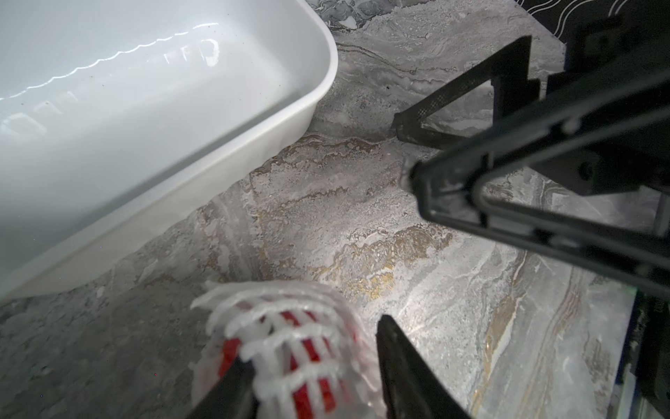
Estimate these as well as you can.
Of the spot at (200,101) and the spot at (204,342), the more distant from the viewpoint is the spot at (200,101).
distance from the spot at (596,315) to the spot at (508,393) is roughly 122 millimeters
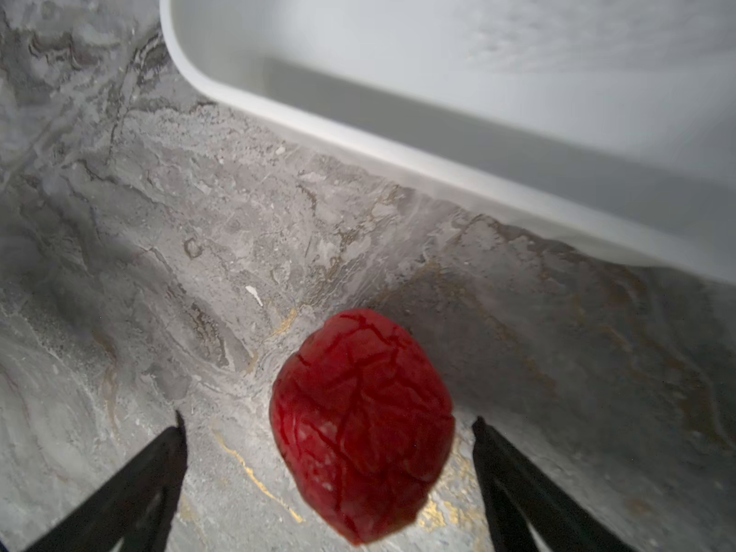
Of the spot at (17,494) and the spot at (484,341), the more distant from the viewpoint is the spot at (17,494).
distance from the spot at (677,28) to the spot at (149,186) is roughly 276 millimeters
